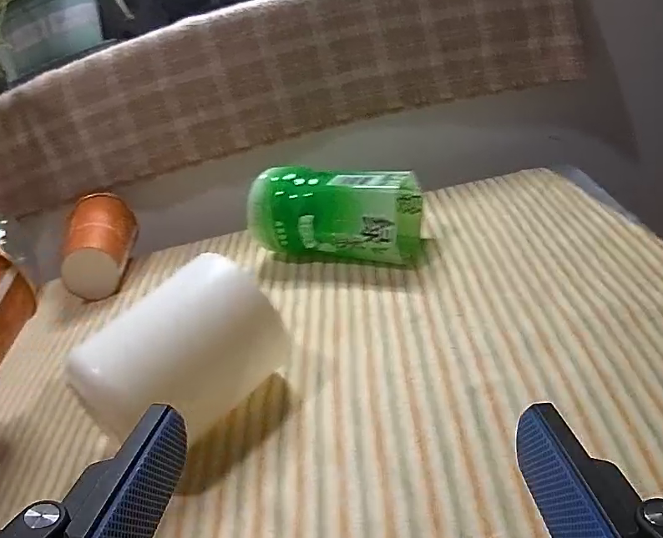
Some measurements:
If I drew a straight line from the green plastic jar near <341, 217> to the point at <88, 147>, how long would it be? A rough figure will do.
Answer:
0.28 metres
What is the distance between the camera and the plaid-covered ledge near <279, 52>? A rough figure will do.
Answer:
0.42 metres
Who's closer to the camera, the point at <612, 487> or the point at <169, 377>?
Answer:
the point at <612, 487>
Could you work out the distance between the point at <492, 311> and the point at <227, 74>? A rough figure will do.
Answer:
0.31 metres
